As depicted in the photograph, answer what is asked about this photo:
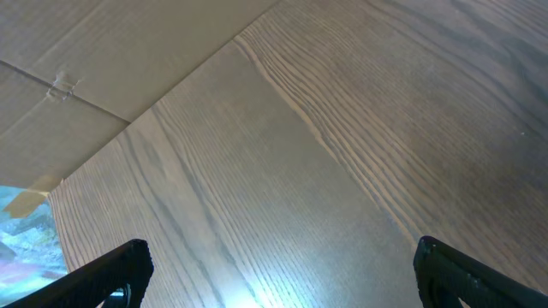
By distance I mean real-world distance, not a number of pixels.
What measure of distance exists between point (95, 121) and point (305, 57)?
367mm

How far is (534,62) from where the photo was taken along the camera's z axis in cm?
33.3

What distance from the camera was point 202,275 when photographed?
383mm

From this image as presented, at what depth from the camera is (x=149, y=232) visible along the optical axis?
430mm

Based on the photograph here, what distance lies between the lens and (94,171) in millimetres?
504

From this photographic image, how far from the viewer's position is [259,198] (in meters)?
0.391

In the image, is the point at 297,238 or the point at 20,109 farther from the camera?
the point at 20,109

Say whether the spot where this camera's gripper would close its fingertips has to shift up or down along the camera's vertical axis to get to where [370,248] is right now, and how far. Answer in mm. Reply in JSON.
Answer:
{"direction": "down", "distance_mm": 78}

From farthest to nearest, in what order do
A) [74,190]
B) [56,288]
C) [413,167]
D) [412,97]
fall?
[74,190] > [412,97] > [413,167] > [56,288]

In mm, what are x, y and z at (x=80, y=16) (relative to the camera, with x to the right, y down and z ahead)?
(-248, -175, 348)

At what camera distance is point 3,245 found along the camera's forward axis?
572 mm

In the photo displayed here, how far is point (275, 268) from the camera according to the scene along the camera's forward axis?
356 millimetres

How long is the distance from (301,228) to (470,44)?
0.328 meters

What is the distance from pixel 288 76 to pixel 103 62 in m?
0.276

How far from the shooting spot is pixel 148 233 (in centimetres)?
43.0

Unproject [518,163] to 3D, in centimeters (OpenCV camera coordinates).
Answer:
(27.1, 1.0, 30.8)

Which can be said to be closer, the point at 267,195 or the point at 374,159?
the point at 374,159

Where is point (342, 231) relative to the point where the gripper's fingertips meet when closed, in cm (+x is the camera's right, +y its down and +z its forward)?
(8.4, 6.1, 24.9)

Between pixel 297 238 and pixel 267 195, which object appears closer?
pixel 297 238

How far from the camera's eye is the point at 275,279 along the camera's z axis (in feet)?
1.153

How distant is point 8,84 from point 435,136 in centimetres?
55.2

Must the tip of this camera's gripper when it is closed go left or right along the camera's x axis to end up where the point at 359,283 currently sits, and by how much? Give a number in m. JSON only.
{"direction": "right", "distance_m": 0.098}

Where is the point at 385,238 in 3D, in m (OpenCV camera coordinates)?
(0.130, 0.099, 0.327)

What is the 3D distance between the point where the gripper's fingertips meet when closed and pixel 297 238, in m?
0.275

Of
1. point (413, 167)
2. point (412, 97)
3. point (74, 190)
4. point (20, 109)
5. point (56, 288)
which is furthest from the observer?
point (74, 190)

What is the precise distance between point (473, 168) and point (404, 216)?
0.096 metres

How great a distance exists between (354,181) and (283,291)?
163mm
